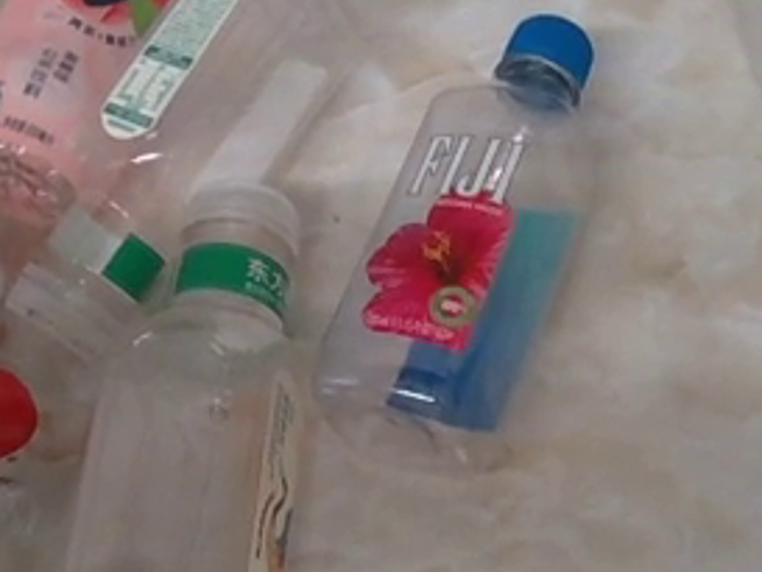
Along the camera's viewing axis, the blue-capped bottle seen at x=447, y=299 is 0.31 metres out.
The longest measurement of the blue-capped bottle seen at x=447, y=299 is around 0.16 metres.
